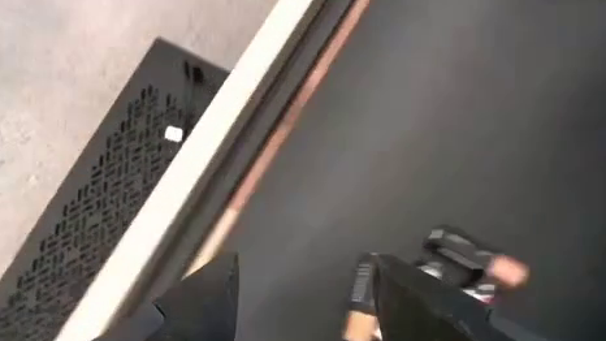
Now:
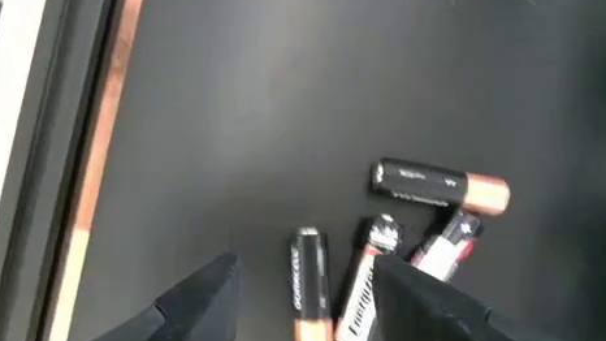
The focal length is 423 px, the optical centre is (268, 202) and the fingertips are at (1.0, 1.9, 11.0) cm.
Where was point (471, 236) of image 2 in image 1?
[493, 293]
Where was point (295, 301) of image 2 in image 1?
[356, 297]
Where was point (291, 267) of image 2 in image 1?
[356, 278]
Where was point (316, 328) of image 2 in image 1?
[365, 318]
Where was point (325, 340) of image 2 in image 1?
[371, 327]
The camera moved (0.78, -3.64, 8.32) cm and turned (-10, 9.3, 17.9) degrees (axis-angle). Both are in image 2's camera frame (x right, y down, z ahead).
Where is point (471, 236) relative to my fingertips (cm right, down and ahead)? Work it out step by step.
Match in image 1: (493, 293)
Lens distortion: small
With the camera's turn undone = (493, 293) rotated by (10, -9.3, -17.9) degrees = (415, 158)
Parallax in y = 158 - 236 = -78 px
Pixels from centre = 158 - 202 = -44 px
Depth = (focal length * move down - pixels from centre * move ahead) / parallax = (423 * (-3.64) - (-44) * 8.32) / (-78) = (-1539.72 - (-366.08)) / (-78) = -1173.64 / (-78) = 15.0 cm
Right of the camera = (x - centre x) * depth / focal length = (471 - 268) * 15.0 / 423 = 7.2 cm
Down from the camera = (y - centre y) * depth / focal length = (236 - 202) * 15.0 / 423 = 1.2 cm
From the fingertips = (right, down, depth) - fingertips = (7.2, 1.2, 15.0) - (1.0, 1.9, 11.0) = (6.2, -0.7, 4.0) cm
Between the fingers? no
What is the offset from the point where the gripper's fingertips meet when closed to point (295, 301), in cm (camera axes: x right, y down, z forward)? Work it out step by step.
Match in image 1: (356, 297)
Lens distortion: small
With the camera's turn undone = (356, 297) rotated by (10, -9.3, -17.9) degrees = (299, 202)
Parallax in y = 202 - 301 = -99 px
Pixels from centre = 202 - 202 = 0 px
Depth = (focal length * move down - pixels from centre * move ahead) / parallax = (423 * (-3.64) - 0 * 8.32) / (-99) = (-1539.72 - 0) / (-99) = -1539.72 / (-99) = 15.6 cm
Right of the camera = (x - centre x) * depth / focal length = (295 - 268) * 15.6 / 423 = 1.0 cm
Down from the camera = (y - centre y) * depth / focal length = (301 - 202) * 15.6 / 423 = 3.7 cm
From the fingertips = (right, down, depth) - fingertips = (1.0, 3.7, 15.6) - (1.0, 1.9, 11.0) = (0.0, 1.8, 4.6) cm
Between the fingers? no
